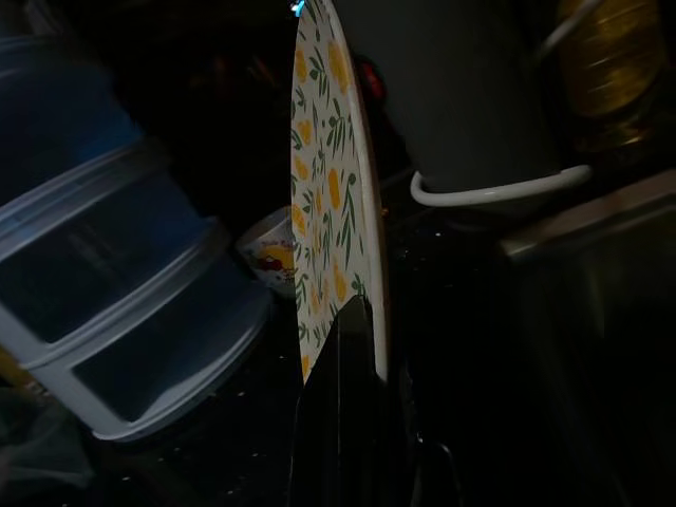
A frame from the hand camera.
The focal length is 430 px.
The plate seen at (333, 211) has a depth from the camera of 6.2 in.
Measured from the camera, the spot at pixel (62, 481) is 14.6 in away.
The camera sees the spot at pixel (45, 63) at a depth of 13.2 in.
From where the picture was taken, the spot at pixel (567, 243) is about 13.6 in away.
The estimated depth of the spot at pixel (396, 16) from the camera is 11.6 in.
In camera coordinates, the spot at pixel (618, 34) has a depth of 13.3 in.
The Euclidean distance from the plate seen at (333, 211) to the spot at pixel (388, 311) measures 3.2 in.
